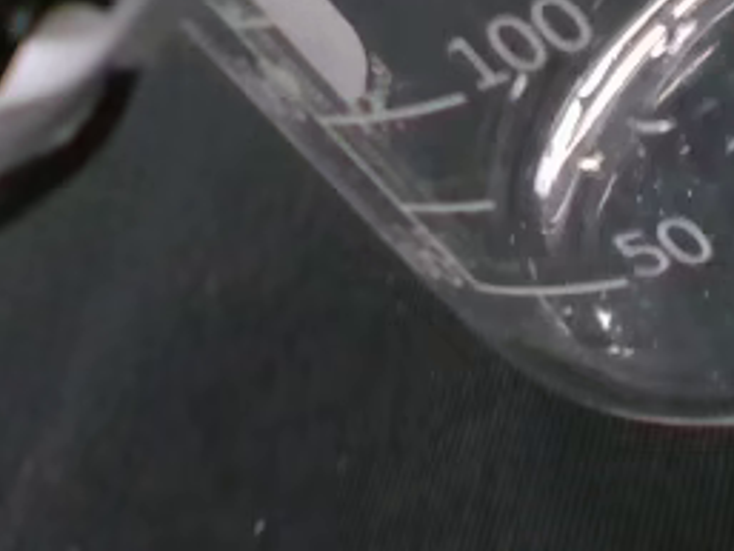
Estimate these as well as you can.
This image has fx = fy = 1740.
The point at <207, 466> is at a depth of 0.164 m.
The estimated depth of the point at <564, 506> from the camera is 0.141 m.
Checking the point at <606, 403> against the point at <9, 344>, the farther from the camera turns out to be the point at <9, 344>.
In camera coordinates, the point at <715, 441> has a depth of 0.137 m.
